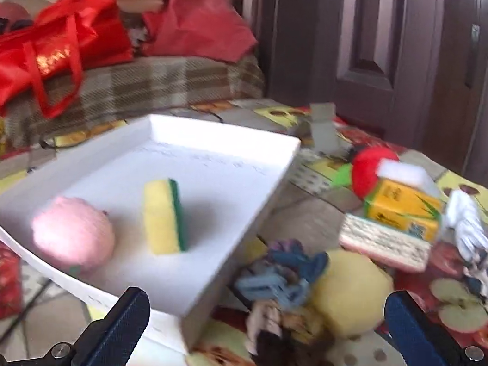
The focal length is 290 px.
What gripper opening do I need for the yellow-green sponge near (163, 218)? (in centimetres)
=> The yellow-green sponge near (163, 218): about 2.9 centimetres.
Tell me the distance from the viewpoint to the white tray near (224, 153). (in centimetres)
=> 39.1 centimetres or so.
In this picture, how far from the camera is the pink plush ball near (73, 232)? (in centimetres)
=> Somewhere near 17.0 centimetres.
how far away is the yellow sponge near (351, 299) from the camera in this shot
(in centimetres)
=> It's roughly 17.0 centimetres from the lens.
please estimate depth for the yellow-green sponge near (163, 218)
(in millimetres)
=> It's roughly 200 millimetres from the lens.
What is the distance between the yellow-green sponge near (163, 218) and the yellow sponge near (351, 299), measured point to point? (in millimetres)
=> It comes to 142 millimetres.
